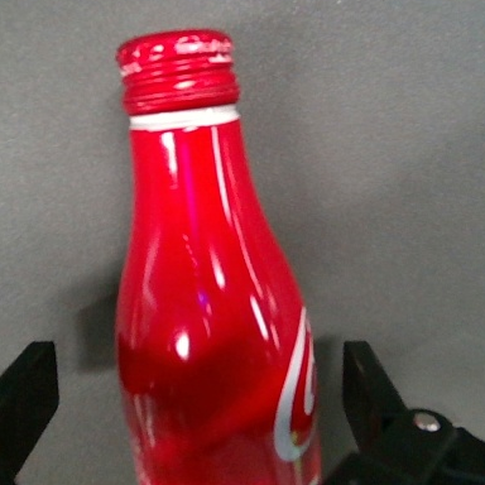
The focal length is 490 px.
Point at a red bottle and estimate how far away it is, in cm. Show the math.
Position in the image: (217, 378)
Edge pixels: (125, 267), (282, 255)
Size in the image = √((282 − 125)² + (267 − 255)²) = 157 px
True size ≈ 4.1 cm
Depth = focal length × true size ÷ size in the image = 490 × 4.1 ÷ 157 = 12.8 cm
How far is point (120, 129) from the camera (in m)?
0.139
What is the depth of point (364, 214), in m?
0.147
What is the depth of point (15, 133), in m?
0.138
